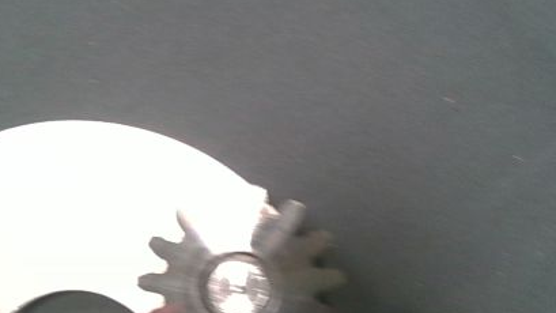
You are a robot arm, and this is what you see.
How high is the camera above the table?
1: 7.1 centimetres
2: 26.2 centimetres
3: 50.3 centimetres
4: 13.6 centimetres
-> 4
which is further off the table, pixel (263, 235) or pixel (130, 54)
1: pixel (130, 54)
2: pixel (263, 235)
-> 2
